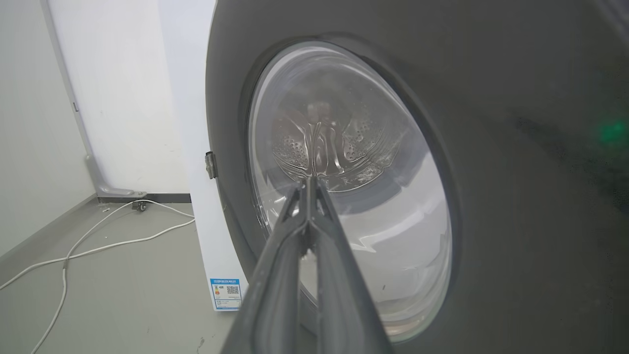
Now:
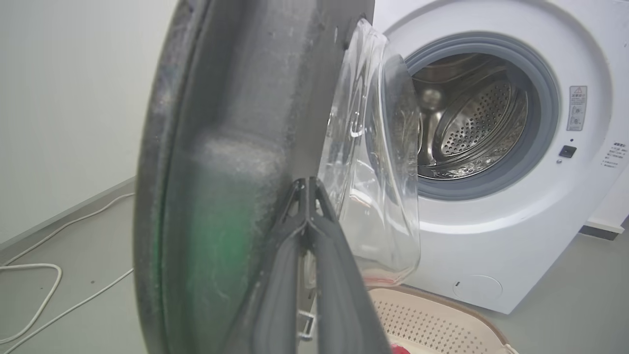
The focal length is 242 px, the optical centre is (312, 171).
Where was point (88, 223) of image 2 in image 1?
out of view
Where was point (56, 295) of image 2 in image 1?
out of view
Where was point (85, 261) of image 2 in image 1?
out of view
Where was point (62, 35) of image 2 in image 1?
out of view
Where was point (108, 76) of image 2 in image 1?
out of view
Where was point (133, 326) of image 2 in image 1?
out of view
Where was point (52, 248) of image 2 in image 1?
out of view
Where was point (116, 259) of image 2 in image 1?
out of view
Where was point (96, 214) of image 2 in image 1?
out of view
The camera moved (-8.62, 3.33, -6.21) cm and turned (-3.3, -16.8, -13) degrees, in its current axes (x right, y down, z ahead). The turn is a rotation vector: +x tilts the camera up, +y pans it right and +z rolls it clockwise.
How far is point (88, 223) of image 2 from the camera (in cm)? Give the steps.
Match in image 1: out of view, so can't triangulate
Estimated depth ≈ 83.6 cm
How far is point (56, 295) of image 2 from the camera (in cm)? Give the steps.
Match in image 1: out of view, so can't triangulate
Estimated depth ≈ 59.8 cm
